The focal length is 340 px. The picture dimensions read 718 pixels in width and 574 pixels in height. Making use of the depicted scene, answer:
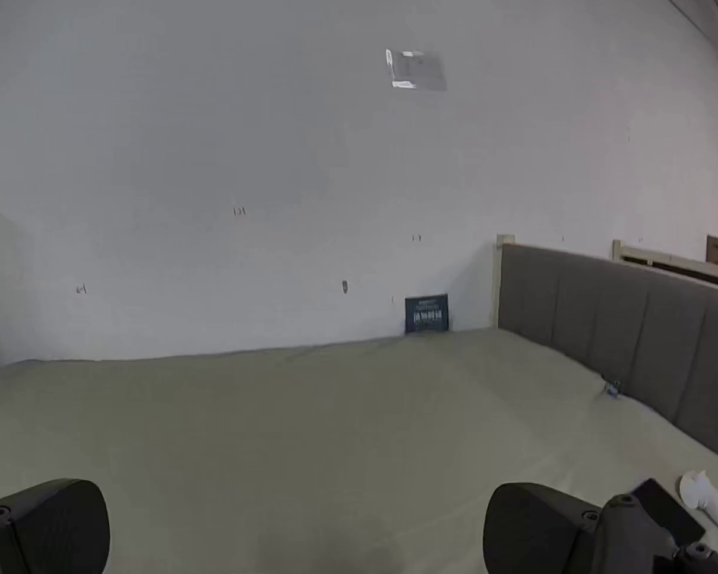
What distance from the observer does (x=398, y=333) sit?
1255mm

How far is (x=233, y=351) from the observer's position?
1061 millimetres

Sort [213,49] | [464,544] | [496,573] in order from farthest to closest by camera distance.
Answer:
[213,49] → [464,544] → [496,573]

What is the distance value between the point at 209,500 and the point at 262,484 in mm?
90

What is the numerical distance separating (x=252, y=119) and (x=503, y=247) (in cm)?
99.2

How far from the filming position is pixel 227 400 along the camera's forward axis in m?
0.729

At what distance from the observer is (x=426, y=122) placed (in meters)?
1.151

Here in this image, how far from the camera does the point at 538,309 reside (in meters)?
0.988

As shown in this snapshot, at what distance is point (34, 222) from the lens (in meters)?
0.854

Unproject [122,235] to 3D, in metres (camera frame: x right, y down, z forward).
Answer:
(-0.805, -0.197, 0.962)

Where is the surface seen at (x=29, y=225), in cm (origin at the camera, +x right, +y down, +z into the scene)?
(-122.6, -28.1, 84.9)

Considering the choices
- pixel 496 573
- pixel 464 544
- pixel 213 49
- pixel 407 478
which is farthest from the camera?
pixel 213 49

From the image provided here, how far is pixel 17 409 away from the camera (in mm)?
548

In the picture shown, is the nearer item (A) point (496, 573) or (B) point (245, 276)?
(A) point (496, 573)

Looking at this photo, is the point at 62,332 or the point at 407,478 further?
the point at 62,332

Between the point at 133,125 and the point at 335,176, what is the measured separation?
2.418ft

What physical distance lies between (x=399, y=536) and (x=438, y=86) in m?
1.357

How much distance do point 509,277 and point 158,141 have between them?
1307 mm

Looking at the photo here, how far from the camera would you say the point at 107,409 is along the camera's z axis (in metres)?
0.632

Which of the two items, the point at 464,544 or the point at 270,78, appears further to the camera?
the point at 270,78

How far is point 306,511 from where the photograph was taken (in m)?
0.410

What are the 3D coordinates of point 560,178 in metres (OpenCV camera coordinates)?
(0.921, -0.497, 1.328)

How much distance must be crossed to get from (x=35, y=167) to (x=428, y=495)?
1.579 m
